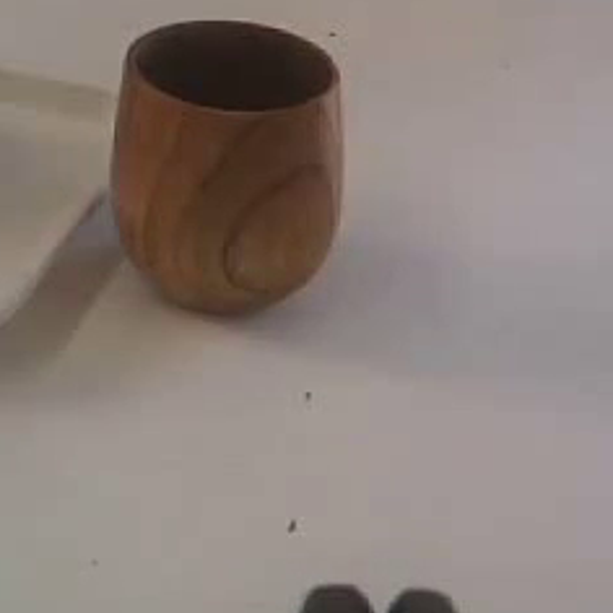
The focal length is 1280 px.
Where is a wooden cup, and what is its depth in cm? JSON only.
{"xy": [227, 162], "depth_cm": 37.5}
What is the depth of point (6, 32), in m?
0.586
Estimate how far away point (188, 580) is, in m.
0.324
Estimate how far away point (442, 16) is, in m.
0.661
